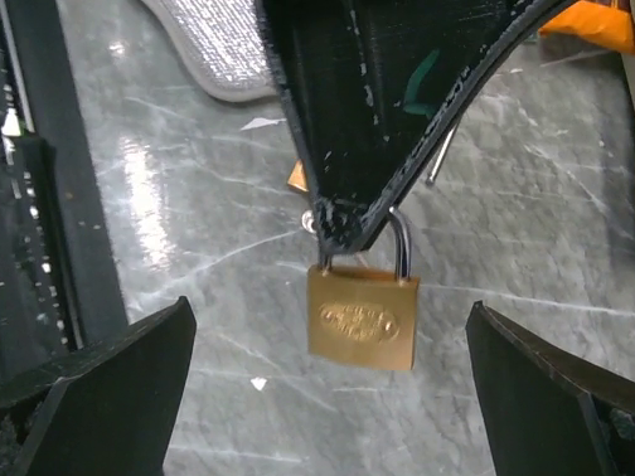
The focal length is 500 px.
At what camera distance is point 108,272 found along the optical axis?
0.338 m

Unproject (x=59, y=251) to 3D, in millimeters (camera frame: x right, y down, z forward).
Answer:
(-172, 9, 339)

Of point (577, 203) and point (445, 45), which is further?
point (577, 203)

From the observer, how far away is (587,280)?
0.348 m

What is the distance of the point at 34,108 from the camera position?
0.351 metres

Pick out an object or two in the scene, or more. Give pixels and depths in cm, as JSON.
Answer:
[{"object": "brass padlock", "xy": [362, 320], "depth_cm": 15.8}]

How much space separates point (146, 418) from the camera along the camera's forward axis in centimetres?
11.6

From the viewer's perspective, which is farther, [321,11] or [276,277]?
[276,277]

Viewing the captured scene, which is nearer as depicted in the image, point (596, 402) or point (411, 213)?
point (596, 402)

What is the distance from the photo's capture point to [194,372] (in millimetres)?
328

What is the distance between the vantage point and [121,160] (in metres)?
0.344

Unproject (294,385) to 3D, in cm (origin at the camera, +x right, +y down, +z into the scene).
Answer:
(-1.5, 9.9, 32.9)

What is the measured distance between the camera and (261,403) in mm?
327

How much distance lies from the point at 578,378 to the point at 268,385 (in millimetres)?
266

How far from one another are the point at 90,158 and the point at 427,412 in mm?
289

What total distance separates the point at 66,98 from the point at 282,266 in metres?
0.189

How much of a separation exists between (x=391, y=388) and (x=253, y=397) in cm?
9.2

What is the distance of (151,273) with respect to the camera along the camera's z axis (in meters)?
0.335
